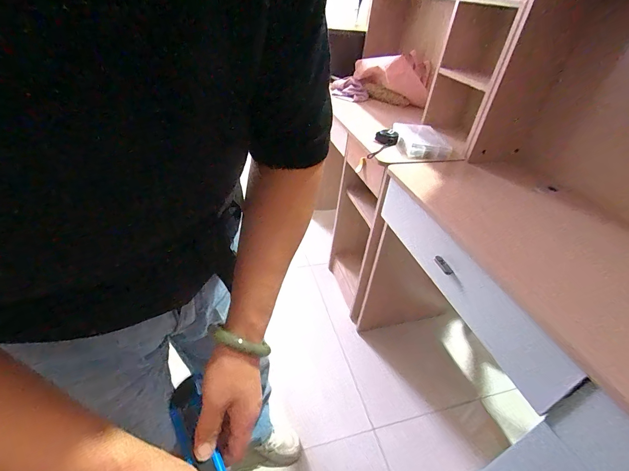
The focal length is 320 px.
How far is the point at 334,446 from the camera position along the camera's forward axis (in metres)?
1.079

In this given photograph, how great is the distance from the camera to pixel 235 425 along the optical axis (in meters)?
0.312

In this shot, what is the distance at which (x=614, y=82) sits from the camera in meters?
0.496

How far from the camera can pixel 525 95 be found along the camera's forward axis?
0.839m

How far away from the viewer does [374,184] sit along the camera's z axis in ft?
3.595

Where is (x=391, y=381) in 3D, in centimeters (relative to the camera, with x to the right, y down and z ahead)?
(29.8, 56.7, 125.3)

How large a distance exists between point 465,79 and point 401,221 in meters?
0.513

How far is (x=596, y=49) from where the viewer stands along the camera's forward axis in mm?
589

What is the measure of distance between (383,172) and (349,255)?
57.9 cm

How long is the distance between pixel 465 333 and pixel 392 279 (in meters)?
0.470

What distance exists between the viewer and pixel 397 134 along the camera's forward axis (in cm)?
105.8

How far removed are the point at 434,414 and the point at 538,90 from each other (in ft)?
3.462

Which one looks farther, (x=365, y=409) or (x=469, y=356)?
(x=469, y=356)

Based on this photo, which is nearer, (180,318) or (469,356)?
(180,318)

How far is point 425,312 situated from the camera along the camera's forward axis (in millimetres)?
1631

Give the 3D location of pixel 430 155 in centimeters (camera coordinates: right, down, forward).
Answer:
(36.2, -24.8, 100.1)

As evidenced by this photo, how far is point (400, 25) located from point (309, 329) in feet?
4.747

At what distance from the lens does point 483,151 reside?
0.998 meters

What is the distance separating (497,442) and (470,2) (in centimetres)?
155.9

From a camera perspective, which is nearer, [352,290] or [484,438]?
[484,438]

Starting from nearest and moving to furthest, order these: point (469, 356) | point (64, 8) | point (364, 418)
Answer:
point (64, 8) → point (364, 418) → point (469, 356)

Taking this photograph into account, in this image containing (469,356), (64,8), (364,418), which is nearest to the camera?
(64,8)

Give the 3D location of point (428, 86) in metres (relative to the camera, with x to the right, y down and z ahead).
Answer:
(0.448, -0.588, 1.267)
